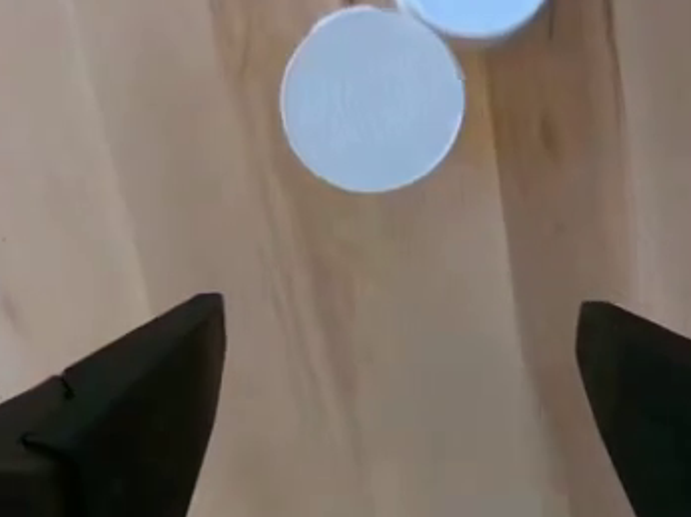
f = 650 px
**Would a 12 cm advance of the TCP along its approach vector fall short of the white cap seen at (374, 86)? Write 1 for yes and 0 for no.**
0

